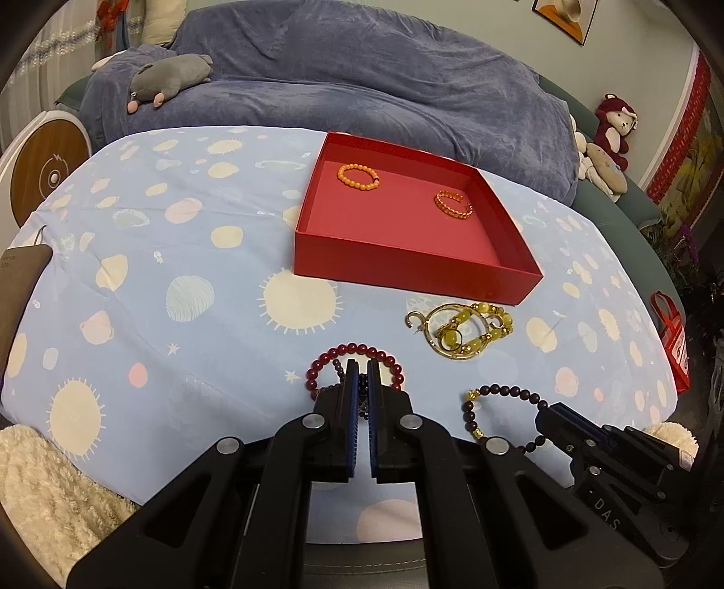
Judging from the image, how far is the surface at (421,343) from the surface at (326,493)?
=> 138 mm.
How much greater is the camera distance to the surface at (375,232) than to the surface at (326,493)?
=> 162 mm.
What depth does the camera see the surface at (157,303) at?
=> 188 mm.
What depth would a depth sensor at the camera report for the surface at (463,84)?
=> 1010 mm.
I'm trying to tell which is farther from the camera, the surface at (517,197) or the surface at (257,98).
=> The surface at (257,98).
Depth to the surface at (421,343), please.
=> 224 mm.
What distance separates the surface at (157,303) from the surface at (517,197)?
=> 617 mm.
